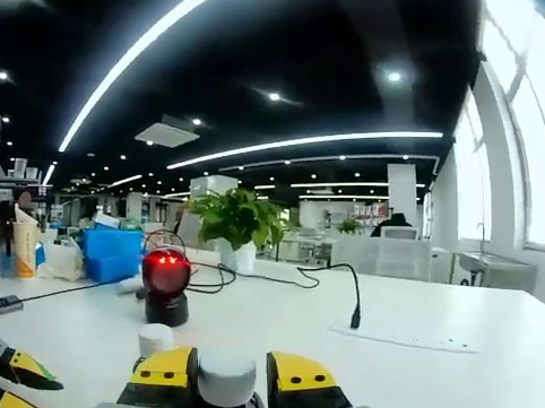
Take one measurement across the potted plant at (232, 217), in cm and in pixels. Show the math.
Physical size ~ 26.9 cm
Endpoints: (207, 194), (262, 245)
Size in pixels = sqrt((262 - 207)**2 + (245 - 194)**2) = 75 px
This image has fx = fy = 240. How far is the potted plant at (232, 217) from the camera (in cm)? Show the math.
Distance = focal length * physical size / size in pixels = 240 * 26.9 / 75 = 86.1 cm
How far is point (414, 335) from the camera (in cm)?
32.7
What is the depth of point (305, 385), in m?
0.07
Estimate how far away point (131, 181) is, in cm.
545.4
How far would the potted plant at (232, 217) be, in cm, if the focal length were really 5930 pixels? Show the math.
Distance = focal length * physical size / size in pixels = 5930 * 26.9 / 75 = 2126.9 cm
